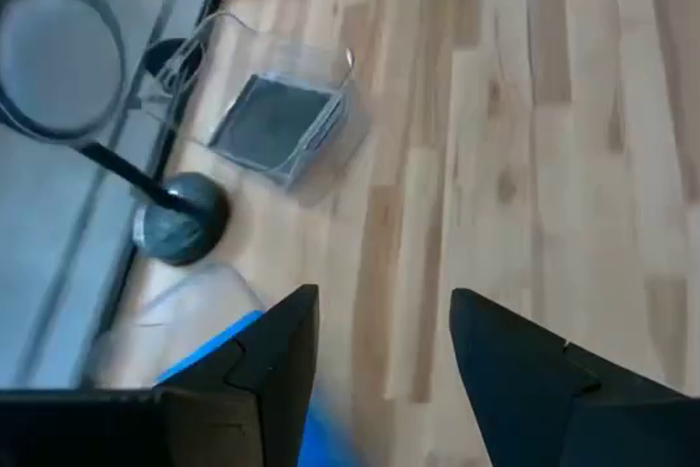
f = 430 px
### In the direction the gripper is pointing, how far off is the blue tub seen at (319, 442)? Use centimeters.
20.4 cm or so.

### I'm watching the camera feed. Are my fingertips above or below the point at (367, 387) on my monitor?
In the photo, the fingertips are above the point at (367, 387).

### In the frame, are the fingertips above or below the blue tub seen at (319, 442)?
In the frame, the fingertips are above the blue tub seen at (319, 442).

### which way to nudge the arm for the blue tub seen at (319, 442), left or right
I'm going with left.

